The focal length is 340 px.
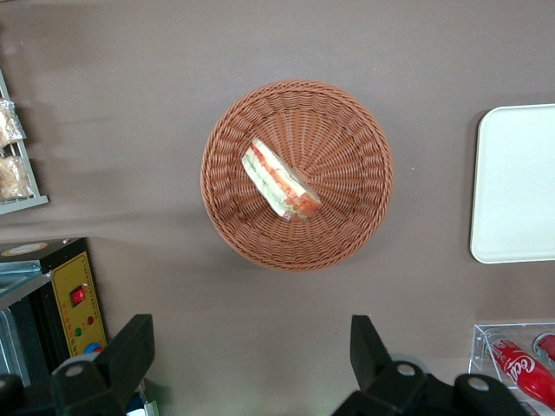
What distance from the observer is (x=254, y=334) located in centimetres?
63.2

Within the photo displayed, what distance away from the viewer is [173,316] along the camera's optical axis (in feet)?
2.050

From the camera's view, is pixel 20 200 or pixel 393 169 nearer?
pixel 393 169

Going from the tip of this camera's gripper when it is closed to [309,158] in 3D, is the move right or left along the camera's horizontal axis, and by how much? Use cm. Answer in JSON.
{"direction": "right", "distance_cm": 6.0}

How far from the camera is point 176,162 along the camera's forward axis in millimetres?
562

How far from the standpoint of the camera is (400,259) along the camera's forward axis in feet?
1.959

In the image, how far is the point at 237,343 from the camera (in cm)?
63.7

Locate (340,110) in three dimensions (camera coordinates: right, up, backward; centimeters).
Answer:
(9.2, 15.5, -50.9)

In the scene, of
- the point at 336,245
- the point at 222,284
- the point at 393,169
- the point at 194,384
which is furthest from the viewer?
the point at 194,384

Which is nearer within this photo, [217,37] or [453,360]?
[217,37]

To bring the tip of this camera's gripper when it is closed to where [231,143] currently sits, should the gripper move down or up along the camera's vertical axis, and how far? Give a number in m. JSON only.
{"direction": "up", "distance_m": 0.162}

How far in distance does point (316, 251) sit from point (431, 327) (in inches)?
10.99

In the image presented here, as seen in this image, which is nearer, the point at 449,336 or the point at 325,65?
the point at 325,65

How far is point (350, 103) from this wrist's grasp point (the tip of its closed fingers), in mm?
403

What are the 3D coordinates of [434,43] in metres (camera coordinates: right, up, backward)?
(0.241, 0.263, -0.520)

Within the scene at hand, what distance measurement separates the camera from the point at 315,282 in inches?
23.92

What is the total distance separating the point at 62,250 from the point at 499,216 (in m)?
0.727

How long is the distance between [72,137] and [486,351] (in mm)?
824

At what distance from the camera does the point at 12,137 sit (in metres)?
0.526

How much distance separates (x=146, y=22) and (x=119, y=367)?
55.0 cm

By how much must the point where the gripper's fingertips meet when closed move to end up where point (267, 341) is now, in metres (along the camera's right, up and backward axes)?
(-0.011, -0.193, -0.472)

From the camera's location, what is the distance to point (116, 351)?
117mm

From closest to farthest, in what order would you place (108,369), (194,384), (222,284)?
(108,369), (222,284), (194,384)

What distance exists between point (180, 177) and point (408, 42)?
423 mm

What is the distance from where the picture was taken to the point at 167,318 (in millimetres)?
626

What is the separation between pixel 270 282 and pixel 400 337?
0.269 metres

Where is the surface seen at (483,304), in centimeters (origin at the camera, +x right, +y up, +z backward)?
(37.5, -17.0, -61.6)
